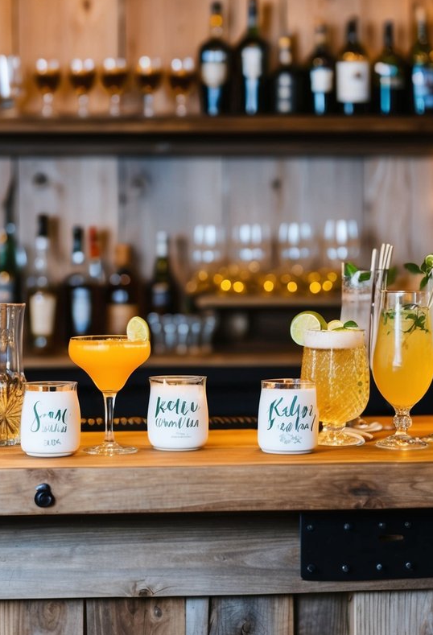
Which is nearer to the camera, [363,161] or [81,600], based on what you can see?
[81,600]

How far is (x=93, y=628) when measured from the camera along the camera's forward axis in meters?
1.53

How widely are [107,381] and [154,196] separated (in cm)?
170

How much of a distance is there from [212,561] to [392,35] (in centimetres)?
208

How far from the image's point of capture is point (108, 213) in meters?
3.18

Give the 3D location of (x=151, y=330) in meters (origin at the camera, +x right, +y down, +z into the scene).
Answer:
(-0.19, 0.04, 3.03)

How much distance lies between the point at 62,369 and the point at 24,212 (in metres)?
0.61

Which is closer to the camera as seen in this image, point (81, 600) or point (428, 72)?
point (81, 600)

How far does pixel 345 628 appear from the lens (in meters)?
1.57

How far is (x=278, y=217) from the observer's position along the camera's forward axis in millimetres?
3222

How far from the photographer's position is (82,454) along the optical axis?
4.99ft

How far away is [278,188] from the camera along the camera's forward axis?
10.6ft

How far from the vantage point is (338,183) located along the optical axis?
3230mm

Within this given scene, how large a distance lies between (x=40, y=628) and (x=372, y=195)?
2.06 meters

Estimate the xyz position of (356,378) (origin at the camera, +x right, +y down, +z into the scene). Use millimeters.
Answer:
(221, 96, 1632)

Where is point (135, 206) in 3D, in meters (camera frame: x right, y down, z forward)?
(-0.25, -0.35, 3.18)

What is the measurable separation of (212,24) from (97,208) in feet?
2.19

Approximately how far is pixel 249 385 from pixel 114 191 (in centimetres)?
78

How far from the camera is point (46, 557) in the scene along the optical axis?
4.94 ft

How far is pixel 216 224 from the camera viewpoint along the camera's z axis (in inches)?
126

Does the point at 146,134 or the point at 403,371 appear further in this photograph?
the point at 146,134
